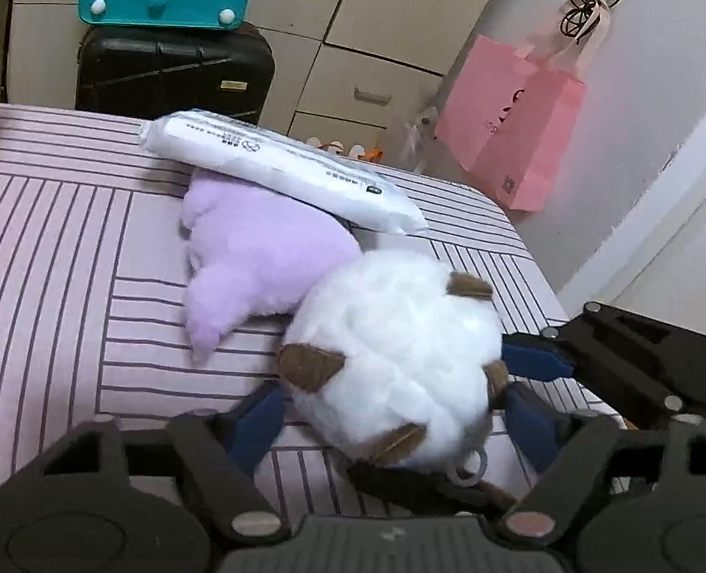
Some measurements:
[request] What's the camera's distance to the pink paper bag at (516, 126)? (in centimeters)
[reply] ~79.2 cm
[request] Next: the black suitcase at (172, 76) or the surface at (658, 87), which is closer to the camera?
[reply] the surface at (658, 87)
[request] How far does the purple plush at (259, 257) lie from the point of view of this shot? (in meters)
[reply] ~0.174 m
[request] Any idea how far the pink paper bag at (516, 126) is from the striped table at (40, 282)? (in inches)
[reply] ~32.0 in
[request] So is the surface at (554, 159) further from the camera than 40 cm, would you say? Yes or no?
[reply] yes
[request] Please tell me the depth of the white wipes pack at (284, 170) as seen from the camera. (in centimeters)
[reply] ~20.8 cm
